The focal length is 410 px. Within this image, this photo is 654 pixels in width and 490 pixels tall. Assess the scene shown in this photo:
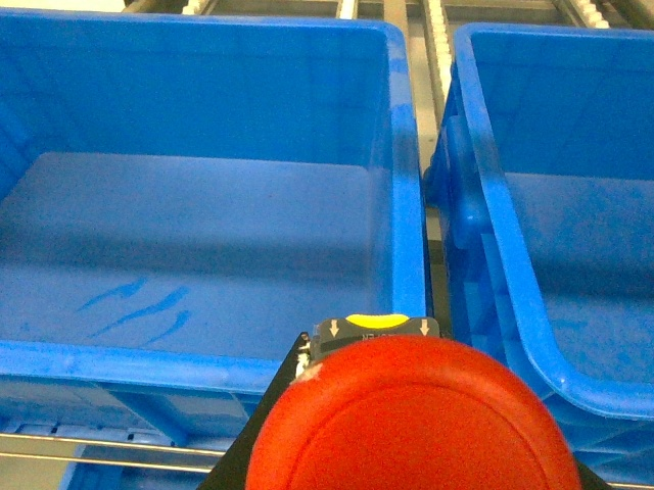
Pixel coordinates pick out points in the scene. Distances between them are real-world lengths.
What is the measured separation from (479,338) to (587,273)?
0.700 ft

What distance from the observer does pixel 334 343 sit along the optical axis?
94 millimetres

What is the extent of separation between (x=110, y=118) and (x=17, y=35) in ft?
0.312

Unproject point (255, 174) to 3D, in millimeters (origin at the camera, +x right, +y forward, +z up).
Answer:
(-87, 453, 88)

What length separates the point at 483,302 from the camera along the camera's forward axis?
0.247 meters

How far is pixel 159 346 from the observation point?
0.339 metres

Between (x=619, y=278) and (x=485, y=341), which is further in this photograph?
(x=619, y=278)

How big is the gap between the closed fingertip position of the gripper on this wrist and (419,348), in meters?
0.022

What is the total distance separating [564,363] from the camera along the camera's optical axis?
0.166 metres

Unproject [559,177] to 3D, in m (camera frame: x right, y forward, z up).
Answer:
(0.250, 0.461, 0.087)

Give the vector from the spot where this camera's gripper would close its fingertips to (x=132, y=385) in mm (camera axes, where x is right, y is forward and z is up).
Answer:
(-90, 65, -30)

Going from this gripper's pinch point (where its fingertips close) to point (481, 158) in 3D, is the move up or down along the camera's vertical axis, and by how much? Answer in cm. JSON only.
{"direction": "up", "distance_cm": 8.0}

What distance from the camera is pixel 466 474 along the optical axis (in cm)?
7.3

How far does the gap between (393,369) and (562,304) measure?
14.14 inches

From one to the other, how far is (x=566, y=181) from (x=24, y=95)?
0.575 meters

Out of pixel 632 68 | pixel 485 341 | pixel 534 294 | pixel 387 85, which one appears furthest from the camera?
pixel 632 68

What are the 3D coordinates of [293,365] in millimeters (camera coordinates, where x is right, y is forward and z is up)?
(-8, 83, -22)

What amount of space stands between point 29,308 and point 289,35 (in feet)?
1.074

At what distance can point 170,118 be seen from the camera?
430mm

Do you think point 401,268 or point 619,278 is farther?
point 619,278

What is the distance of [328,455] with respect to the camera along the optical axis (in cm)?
6.1

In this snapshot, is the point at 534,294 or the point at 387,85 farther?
the point at 387,85

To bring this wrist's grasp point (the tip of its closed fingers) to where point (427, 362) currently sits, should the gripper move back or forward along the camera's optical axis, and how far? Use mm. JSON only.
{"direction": "back", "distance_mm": 22}

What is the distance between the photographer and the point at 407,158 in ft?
0.821

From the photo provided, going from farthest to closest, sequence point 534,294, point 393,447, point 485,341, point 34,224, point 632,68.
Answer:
point 34,224, point 632,68, point 485,341, point 534,294, point 393,447

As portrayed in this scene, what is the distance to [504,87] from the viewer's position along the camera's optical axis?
379 mm

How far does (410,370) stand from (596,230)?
0.436 metres
